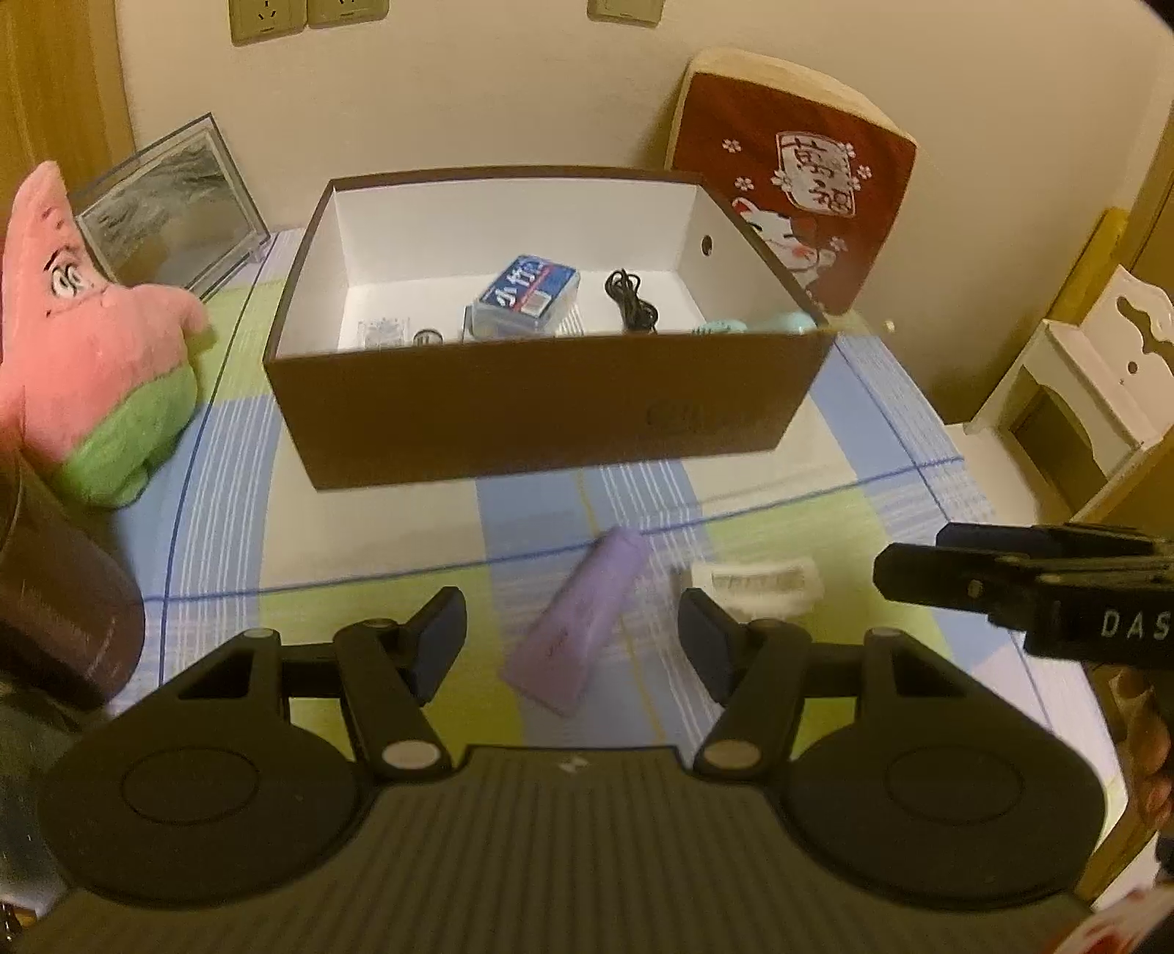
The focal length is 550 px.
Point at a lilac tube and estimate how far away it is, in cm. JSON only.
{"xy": [548, 667], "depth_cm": 28.3}
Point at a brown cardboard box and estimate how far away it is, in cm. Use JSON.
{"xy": [409, 246], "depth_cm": 46.3}
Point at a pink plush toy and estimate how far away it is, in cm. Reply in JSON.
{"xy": [128, 352], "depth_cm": 25.9}
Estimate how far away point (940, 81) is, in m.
0.540
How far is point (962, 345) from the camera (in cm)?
108.7
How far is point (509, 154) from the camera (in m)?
0.564
